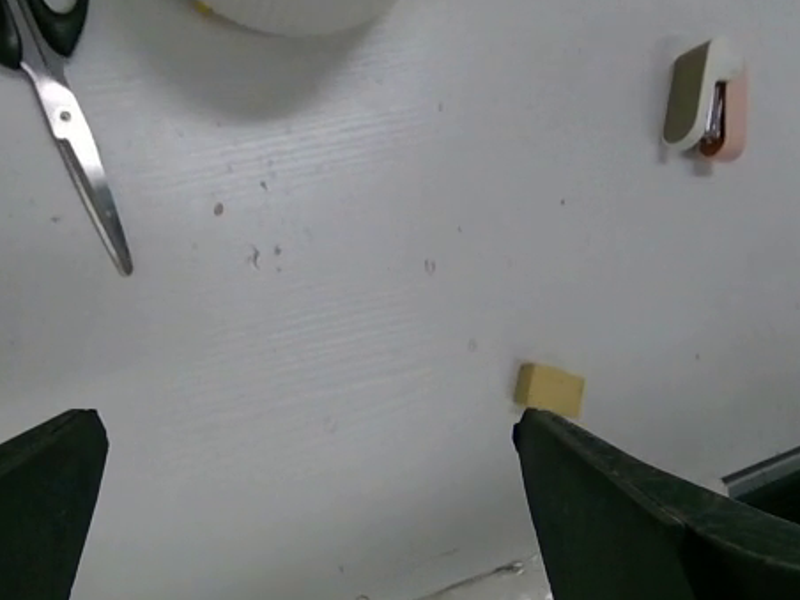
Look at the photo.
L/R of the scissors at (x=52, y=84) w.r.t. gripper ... left
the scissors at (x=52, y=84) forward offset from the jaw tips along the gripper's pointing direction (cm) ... 19.1
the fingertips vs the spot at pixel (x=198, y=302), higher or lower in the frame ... lower
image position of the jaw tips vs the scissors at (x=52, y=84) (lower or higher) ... lower
